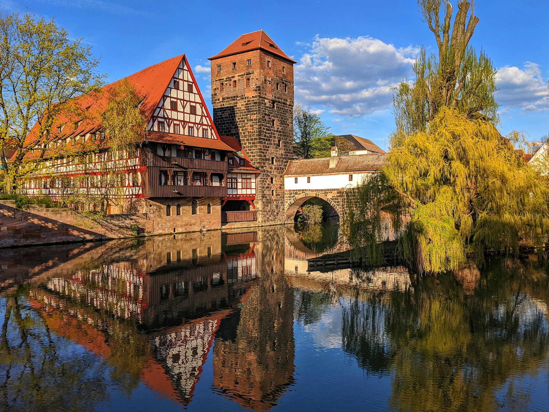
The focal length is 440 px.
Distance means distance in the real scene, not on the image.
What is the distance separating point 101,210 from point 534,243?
1014 inches

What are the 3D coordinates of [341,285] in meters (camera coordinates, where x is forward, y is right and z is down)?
(15.33, 2.36, 2.79)

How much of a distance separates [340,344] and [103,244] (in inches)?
796

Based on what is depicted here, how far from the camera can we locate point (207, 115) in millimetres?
33899

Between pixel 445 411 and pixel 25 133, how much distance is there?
2608cm

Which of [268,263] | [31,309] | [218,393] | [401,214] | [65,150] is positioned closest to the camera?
[218,393]

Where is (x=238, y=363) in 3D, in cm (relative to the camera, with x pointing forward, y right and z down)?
(839, -69, 301)

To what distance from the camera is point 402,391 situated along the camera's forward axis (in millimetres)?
7187

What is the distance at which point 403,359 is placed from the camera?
8524 mm

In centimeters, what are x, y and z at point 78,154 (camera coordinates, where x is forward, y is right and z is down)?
(2807, -1243, -324)

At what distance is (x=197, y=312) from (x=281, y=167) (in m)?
30.8

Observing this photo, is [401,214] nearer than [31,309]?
No

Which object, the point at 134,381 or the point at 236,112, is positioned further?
the point at 236,112

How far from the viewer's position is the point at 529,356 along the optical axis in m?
8.61

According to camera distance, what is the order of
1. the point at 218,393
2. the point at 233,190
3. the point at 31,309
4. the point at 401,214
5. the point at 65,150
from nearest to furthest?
the point at 218,393
the point at 31,309
the point at 401,214
the point at 65,150
the point at 233,190

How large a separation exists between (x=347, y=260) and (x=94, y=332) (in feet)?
38.0

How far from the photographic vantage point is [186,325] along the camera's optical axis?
1069 centimetres

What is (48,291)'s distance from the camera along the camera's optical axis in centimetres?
1401

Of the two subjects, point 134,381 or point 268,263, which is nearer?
point 134,381

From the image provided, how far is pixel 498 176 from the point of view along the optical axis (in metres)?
16.8

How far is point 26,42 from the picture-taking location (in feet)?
80.0

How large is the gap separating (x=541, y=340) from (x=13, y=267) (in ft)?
61.4

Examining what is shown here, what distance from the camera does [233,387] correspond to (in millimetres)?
7442
